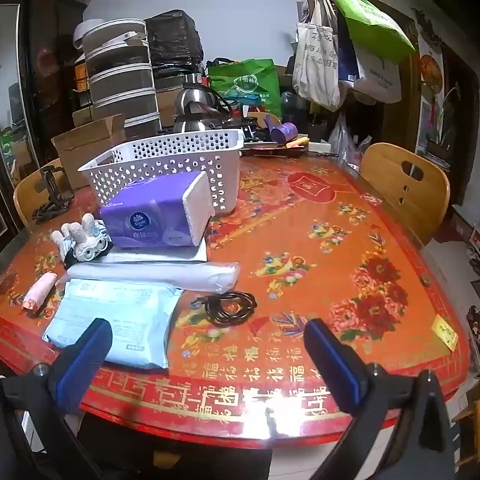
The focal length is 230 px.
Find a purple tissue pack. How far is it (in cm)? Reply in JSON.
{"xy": [155, 218], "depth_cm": 24.5}
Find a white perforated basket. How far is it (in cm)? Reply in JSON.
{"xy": [151, 163], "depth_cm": 32.4}
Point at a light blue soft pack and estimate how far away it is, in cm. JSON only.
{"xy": [115, 318], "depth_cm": 20.2}
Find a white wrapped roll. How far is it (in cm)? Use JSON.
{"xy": [155, 275], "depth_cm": 25.1}
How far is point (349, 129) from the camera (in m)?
0.746
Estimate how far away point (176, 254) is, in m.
0.278
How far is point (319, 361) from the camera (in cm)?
8.4
